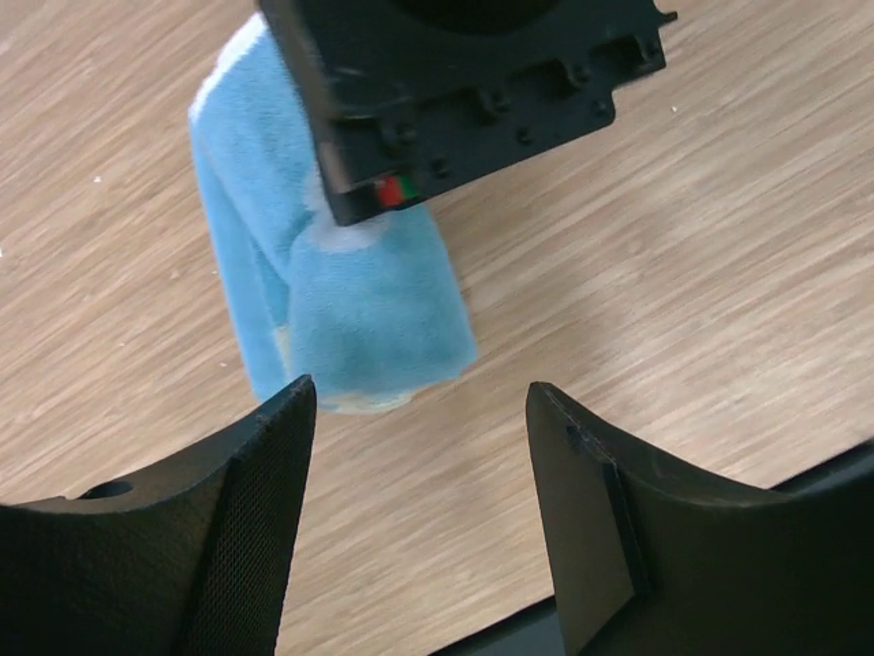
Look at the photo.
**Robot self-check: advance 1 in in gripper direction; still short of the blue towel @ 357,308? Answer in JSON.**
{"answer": true}

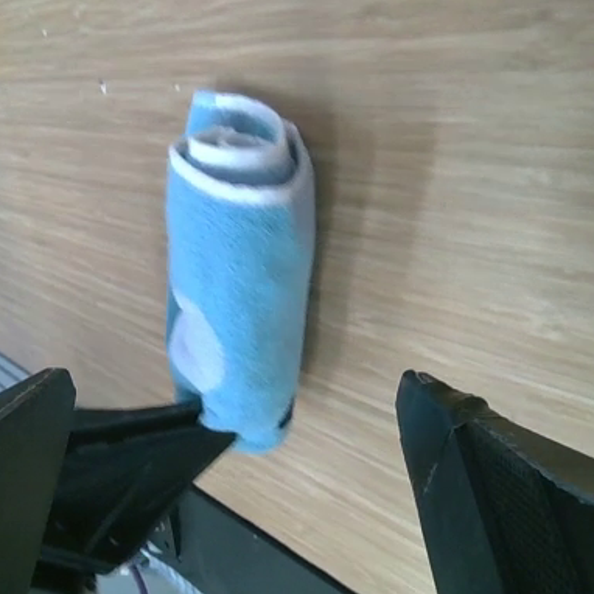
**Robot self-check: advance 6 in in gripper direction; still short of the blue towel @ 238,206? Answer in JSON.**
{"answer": false}

